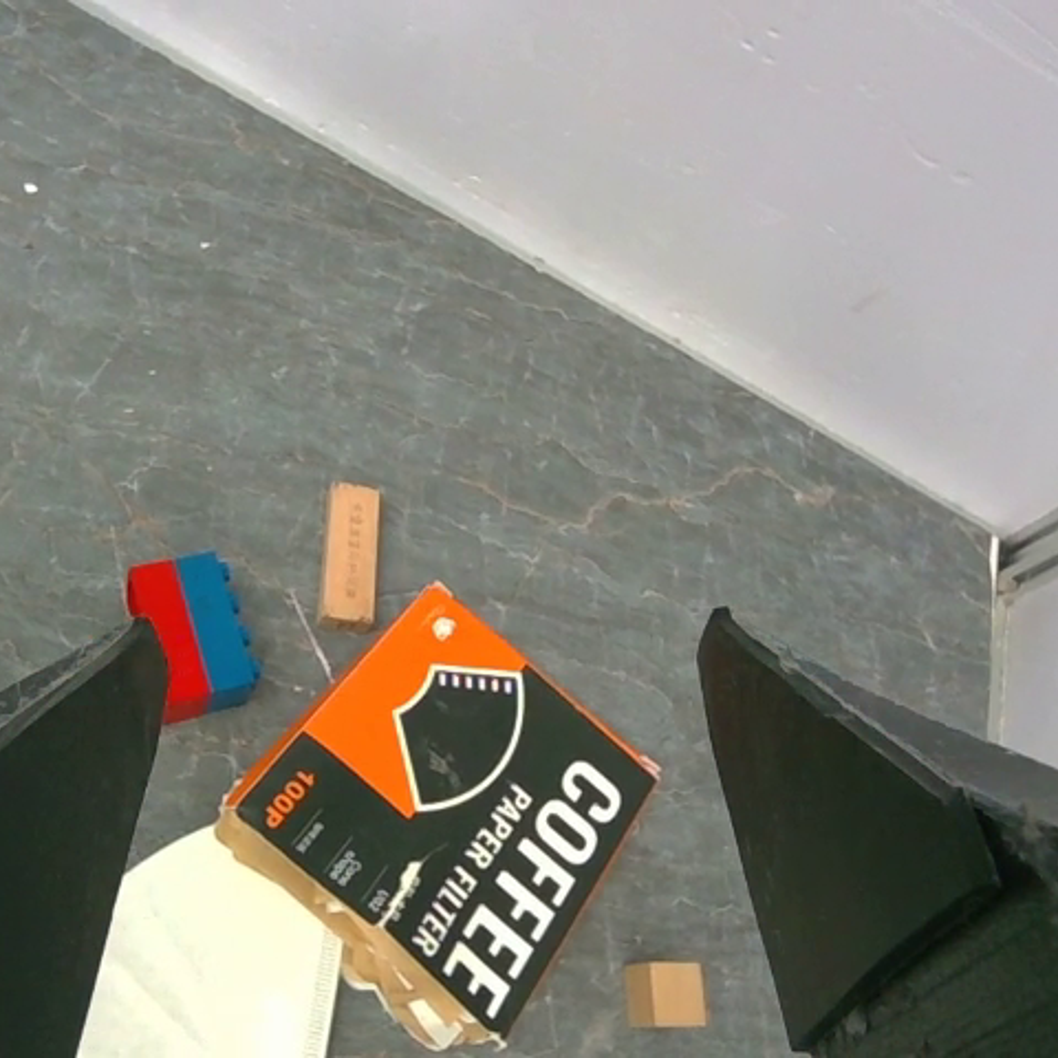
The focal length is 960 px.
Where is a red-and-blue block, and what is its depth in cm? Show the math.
Pixel: (181, 596)
Endpoints: (169, 560), (217, 709)
Span in pixels = sqrt((217 - 169)^2 + (709 - 560)^2) = 157 px
Actual span ≈ 6.8 cm
Depth = focal length * actual span / span in pixels = 960 * 6.8 / 157 = 41.6 cm
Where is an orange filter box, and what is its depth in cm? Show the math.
Pixel: (435, 810)
Endpoints: (309, 711), (569, 930)
Span in pixels = sqrt((569 - 309)^2 + (930 - 711)^2) = 340 px
Actual span ≈ 13.4 cm
Depth = focal length * actual span / span in pixels = 960 * 13.4 / 340 = 37.8 cm
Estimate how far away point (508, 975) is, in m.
0.359
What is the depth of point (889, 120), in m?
0.499
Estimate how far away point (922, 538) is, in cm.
61.9
